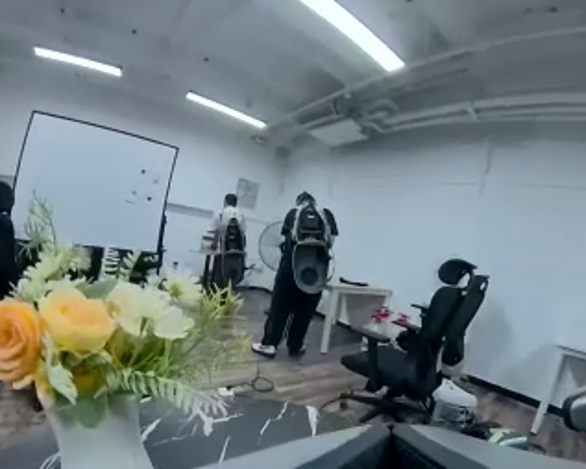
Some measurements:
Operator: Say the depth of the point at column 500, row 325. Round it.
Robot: Approx. 7 ft
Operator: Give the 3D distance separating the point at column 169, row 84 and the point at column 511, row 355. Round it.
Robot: Approx. 20 ft
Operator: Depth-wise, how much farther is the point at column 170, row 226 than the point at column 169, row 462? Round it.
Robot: Approx. 16 ft
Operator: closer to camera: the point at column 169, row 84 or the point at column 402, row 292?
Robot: The point at column 402, row 292
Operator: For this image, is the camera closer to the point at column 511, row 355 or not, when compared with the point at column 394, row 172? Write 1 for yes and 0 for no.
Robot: 1
